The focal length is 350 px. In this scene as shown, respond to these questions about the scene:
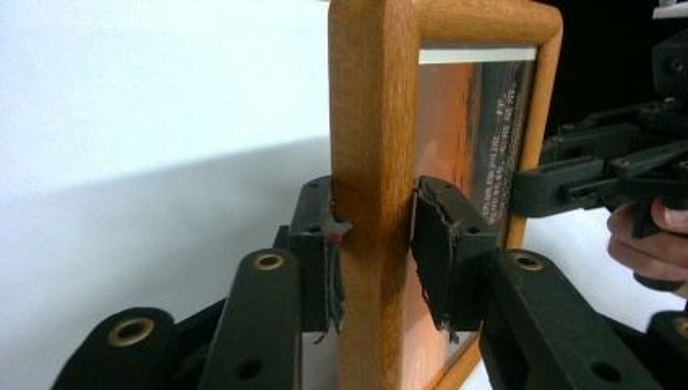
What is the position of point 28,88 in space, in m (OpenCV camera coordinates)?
(-0.168, -0.057, 0.186)

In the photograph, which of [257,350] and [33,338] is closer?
[257,350]

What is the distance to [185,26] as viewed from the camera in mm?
275

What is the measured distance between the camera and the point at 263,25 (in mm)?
328

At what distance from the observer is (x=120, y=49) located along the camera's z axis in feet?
0.759

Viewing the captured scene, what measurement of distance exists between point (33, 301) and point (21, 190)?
0.053 meters

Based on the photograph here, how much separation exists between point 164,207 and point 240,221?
3.9cm

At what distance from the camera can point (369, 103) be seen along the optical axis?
0.086m

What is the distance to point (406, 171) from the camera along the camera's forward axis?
93mm

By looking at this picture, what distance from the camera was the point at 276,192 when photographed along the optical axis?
220 millimetres

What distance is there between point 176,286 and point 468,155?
14.3 centimetres

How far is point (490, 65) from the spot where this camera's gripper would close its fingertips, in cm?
8.4

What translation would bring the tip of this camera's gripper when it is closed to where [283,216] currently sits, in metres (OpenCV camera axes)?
(-0.046, 0.005, 0.098)

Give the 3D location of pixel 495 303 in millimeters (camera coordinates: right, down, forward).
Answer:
(31, 22, 72)

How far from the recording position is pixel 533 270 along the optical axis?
0.069 metres

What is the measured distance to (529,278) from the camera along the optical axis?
6.7cm

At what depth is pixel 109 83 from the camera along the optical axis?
0.693 feet

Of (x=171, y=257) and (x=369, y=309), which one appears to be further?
(x=171, y=257)

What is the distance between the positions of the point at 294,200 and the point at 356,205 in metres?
0.132

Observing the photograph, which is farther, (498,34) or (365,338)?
(498,34)

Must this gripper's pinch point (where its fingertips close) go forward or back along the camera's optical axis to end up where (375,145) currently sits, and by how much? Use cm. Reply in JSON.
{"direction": "back", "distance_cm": 2.7}

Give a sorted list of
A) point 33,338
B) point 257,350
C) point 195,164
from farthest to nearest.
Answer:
point 195,164 → point 33,338 → point 257,350

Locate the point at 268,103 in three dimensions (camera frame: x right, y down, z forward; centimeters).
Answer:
(-5.7, -7.0, 26.6)

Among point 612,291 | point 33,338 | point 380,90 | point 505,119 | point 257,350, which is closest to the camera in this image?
point 257,350

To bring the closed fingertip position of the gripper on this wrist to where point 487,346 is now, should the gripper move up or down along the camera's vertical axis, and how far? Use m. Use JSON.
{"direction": "down", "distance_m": 0.024}

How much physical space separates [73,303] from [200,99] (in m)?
0.145

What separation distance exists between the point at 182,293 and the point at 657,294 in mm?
453
